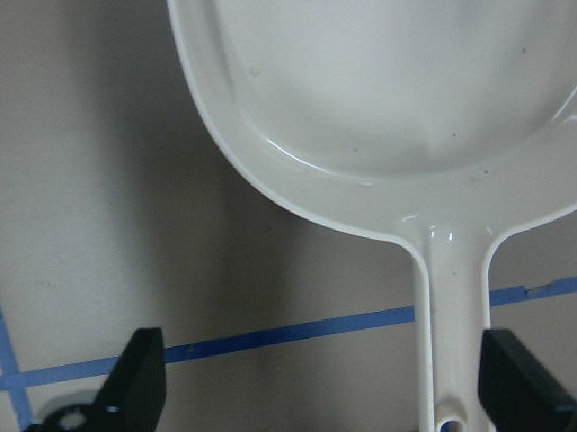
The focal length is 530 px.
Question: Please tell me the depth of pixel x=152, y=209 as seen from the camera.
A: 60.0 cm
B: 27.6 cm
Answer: B: 27.6 cm

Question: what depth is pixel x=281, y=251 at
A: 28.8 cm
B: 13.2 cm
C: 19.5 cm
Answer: A: 28.8 cm

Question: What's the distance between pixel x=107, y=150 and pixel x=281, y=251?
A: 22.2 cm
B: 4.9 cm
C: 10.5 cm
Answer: C: 10.5 cm

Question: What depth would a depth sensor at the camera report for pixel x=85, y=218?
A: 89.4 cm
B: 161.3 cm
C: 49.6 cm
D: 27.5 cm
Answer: D: 27.5 cm

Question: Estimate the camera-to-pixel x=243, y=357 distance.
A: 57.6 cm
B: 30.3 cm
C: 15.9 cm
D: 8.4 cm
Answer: B: 30.3 cm

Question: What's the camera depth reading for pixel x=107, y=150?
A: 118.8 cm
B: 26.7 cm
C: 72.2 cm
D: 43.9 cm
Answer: B: 26.7 cm

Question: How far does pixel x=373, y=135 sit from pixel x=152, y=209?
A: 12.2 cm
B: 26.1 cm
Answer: A: 12.2 cm

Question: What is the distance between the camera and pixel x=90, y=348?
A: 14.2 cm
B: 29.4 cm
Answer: B: 29.4 cm

